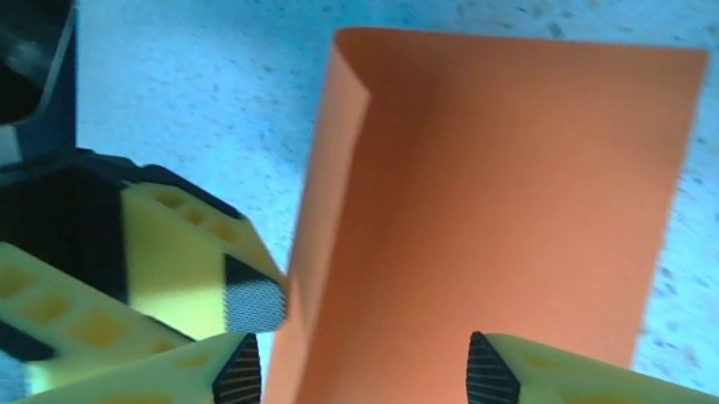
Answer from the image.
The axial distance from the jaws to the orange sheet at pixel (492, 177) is 8 cm.
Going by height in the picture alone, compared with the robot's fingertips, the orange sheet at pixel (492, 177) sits higher.
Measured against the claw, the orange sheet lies right.
